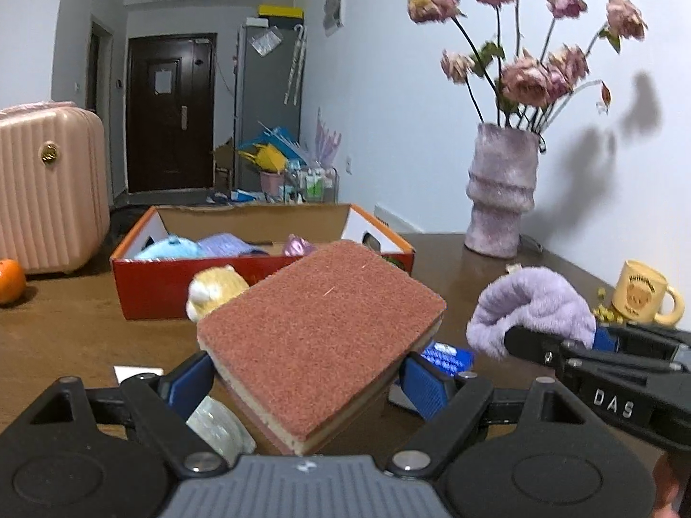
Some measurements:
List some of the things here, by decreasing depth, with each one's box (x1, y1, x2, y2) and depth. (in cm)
purple ceramic vase: [465, 123, 539, 259], 53.9 cm
dried pink rose: [441, 50, 474, 84], 52.6 cm
dried pink rose: [546, 65, 572, 103], 38.8 cm
dried pink rose: [549, 45, 590, 86], 36.3 cm
dried pink rose: [501, 50, 553, 108], 35.3 cm
red cardboard box: [111, 204, 414, 320], 33.9 cm
yellow plush toy: [186, 266, 248, 323], 29.0 cm
clear plastic package: [187, 396, 256, 467], 18.2 cm
purple fluffy scrunchie: [466, 268, 596, 359], 17.1 cm

